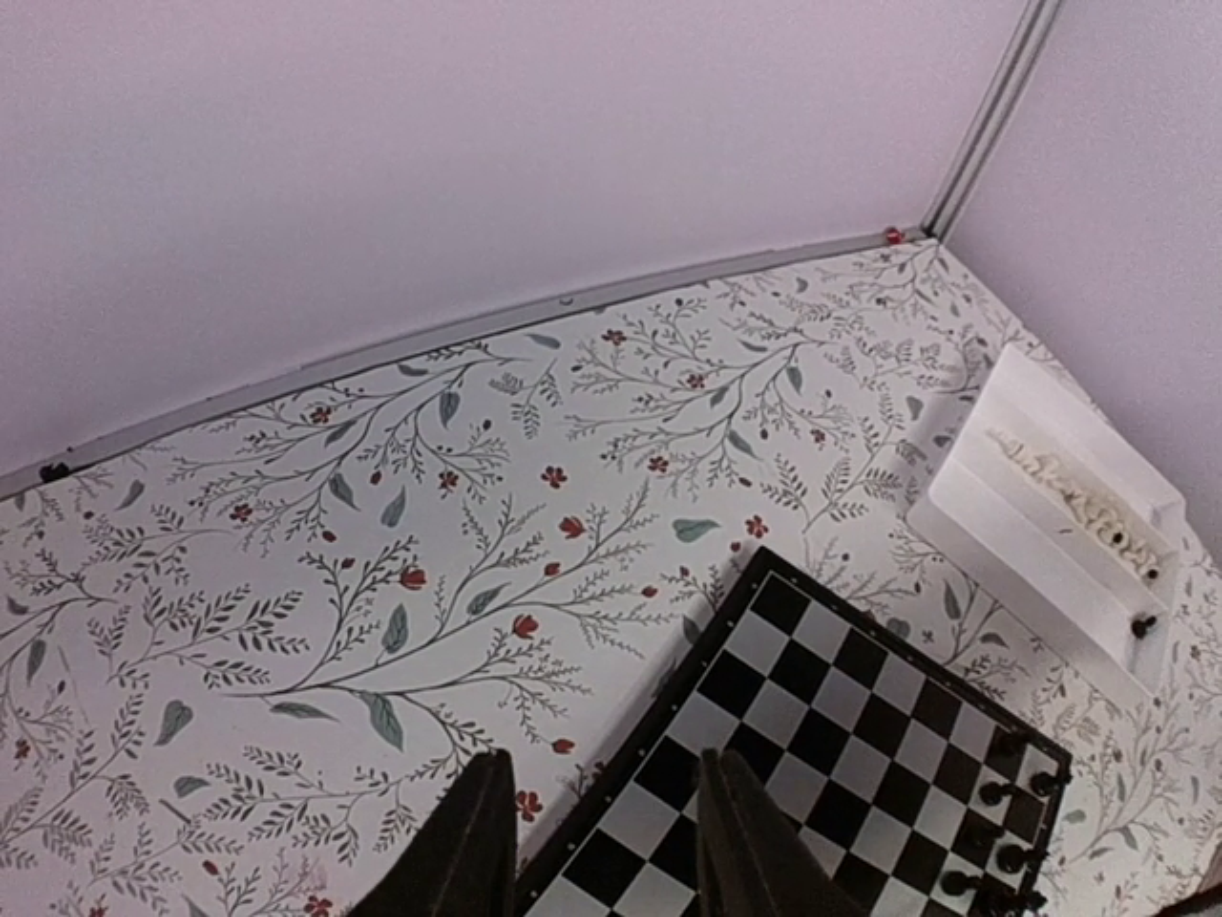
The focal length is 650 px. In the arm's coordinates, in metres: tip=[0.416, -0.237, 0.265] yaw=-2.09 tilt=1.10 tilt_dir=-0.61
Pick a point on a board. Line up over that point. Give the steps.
Board: pixel (871, 744)
Spot straight below the gripper: (528, 843)
Gap right in the image ≈ 0.197 m
Gap up in the image ≈ 0.050 m
Image right, in the arm's axes = (cos(yaw), sin(yaw)) = (cos(-2.09), sin(-2.09)) = (-0.496, -0.868)
Image up, in the arm's axes = (-sin(yaw), cos(yaw)) = (0.868, -0.496)
Move = gap right × image right + gap up × image up = 0.197 × (-0.496, -0.868) + 0.050 × (0.868, -0.496) = (-0.054, -0.196) m
Target = tip + move = (0.416, -0.237) + (-0.054, -0.196) = (0.362, -0.433) m
Distance to move = √((-0.054)² + (-0.196)²) = 0.203 m
Lined up to begin with (within 0.02 m)? 0.203 ≥ 0.02, so no
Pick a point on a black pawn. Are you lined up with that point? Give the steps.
Black pawn: pixel (995, 791)
Spot straight below the gripper: (528, 843)
Gap right in the image ≈ 0.285 m
Gap up in the image ≈ 0.006 m
Image right, in the arm's axes = (cos(yaw), sin(yaw)) = (cos(-2.09), sin(-2.09)) = (-0.496, -0.868)
Image up, in the arm's axes = (-sin(yaw), cos(yaw)) = (0.868, -0.496)
Move = gap right × image right + gap up × image up = 0.285 × (-0.496, -0.868) + 0.006 × (0.868, -0.496) = (-0.136, -0.250) m
Target = tip + move = (0.416, -0.237) + (-0.136, -0.250) = (0.280, -0.487) m
Distance to move = √((-0.136)² + (-0.250)²) = 0.285 m
Lined up (within 0.02 m)? 0.285 ≥ 0.02, so no
